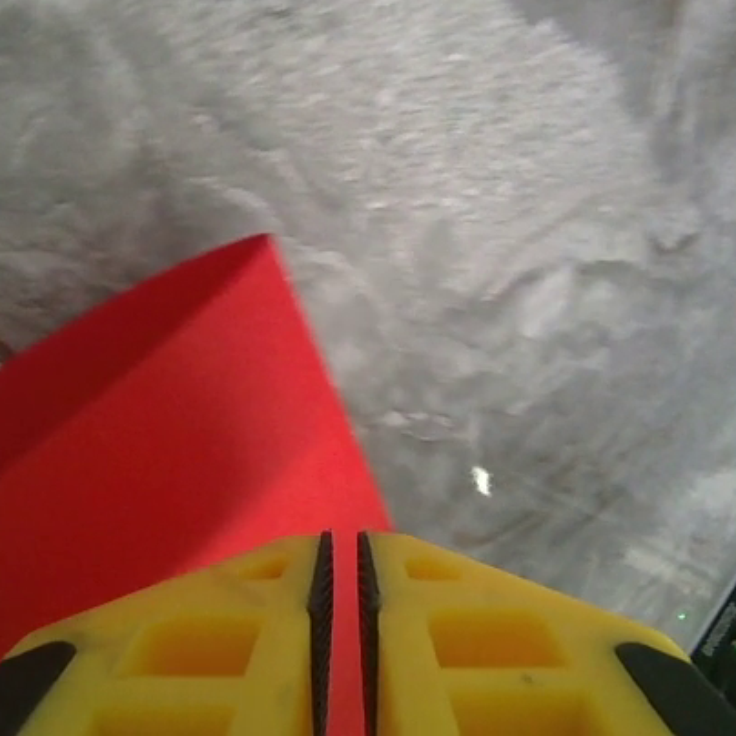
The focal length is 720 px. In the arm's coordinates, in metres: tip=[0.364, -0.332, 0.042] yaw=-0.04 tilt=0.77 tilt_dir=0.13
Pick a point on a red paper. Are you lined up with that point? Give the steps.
Red paper: pixel (170, 434)
Where the gripper would land, going straight down: (232, 493)
Offset right in the picture ≈ -0.011 m
Offset up in the picture ≈ 0.015 m
Picture right, in the arm's axes = (cos(yaw), sin(yaw)) = (cos(-0.04), sin(-0.04)) = (0.999, -0.040)
Picture up, in the arm's axes = (-sin(yaw), cos(yaw)) = (0.040, 0.999)
Move = offset right × picture right + offset up × picture up = -0.011 × (0.999, -0.040) + 0.015 × (0.040, 0.999) = (-0.010, 0.015) m
New position = tip + move = (0.364, -0.332) + (-0.010, 0.015) = (0.354, -0.317) m
Distance to move = √((-0.010)² + 0.015²) = 0.018 m
Lined up (within 0.02 m)? 0.018 < 0.02, so yes
